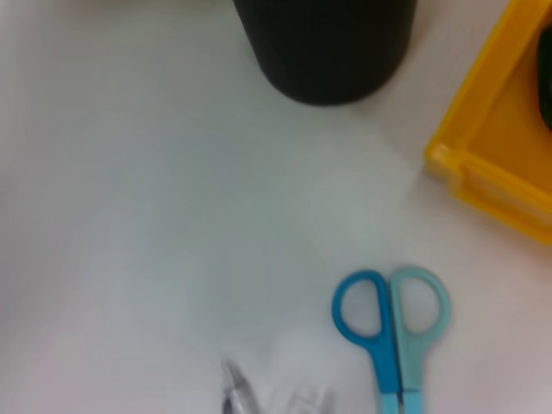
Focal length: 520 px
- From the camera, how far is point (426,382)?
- 23.0 cm
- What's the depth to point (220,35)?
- 27.9 cm
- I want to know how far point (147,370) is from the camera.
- 24.8 cm
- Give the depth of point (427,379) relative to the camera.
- 23.0 cm
